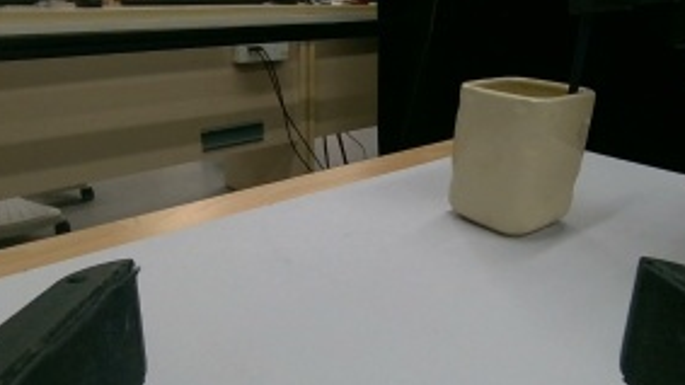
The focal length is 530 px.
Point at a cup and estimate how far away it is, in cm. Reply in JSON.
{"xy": [521, 117], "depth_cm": 36.7}
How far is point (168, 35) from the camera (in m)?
1.050
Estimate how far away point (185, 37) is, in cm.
107.3
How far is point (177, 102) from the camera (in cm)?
144.5
